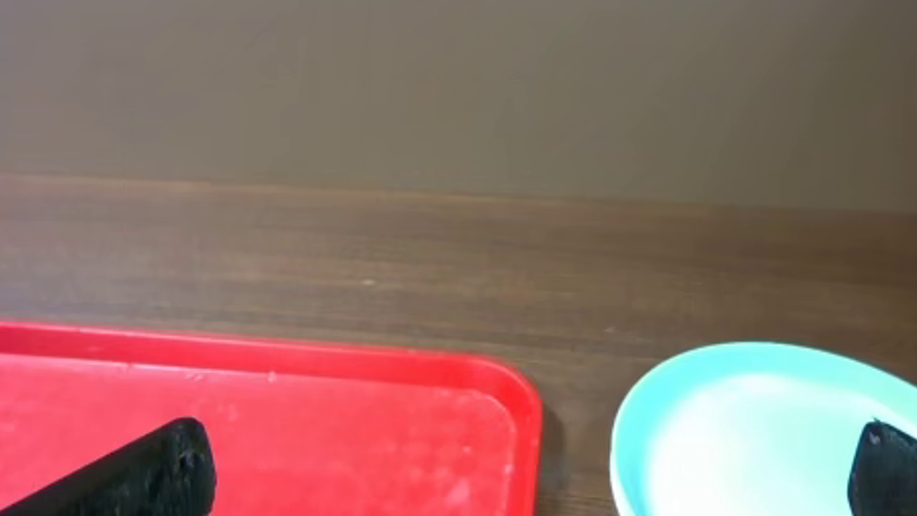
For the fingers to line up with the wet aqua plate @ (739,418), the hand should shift 111 millimetres right.
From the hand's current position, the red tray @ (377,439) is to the left.
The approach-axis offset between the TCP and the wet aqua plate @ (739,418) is 207 millimetres.
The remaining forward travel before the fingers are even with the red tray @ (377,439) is 192 millimetres.
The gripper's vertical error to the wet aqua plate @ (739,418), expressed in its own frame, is 181 millimetres down.
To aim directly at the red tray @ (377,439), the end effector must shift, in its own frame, down.
